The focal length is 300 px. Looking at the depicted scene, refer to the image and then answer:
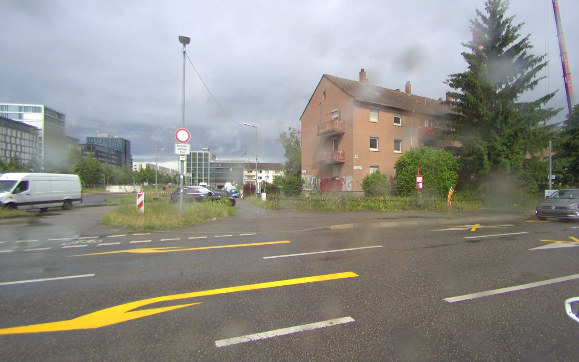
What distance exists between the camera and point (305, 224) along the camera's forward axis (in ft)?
33.1

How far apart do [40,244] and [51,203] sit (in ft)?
8.93

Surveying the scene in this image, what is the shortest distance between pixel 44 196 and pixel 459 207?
2725 centimetres

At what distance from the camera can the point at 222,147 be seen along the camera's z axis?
12.5 metres

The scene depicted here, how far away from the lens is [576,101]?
128 feet

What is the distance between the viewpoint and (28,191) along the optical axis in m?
19.2

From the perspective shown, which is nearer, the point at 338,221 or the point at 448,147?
the point at 338,221

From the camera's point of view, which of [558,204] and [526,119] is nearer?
[558,204]

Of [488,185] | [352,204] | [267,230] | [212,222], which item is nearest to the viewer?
[267,230]

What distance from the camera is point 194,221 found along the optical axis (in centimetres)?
1158

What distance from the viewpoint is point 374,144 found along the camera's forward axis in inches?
1268

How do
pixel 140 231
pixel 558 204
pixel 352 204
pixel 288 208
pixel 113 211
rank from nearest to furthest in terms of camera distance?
pixel 140 231 → pixel 113 211 → pixel 558 204 → pixel 352 204 → pixel 288 208

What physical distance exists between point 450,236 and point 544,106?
27.9 metres

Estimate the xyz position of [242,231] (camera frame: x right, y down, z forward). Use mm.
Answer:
(-1583, 1501, 9554)

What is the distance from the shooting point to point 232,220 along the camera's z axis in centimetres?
1143

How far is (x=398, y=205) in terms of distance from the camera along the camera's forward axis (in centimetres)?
1688

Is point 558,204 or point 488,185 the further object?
point 488,185

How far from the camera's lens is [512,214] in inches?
578

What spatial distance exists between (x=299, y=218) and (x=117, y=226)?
6.82 m

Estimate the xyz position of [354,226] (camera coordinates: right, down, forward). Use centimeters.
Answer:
(221, 148, 1046)

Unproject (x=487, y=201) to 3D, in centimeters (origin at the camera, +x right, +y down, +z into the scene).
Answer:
(1346, 118, 2039)

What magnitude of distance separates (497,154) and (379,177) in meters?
10.0

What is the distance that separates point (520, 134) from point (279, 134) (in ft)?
131
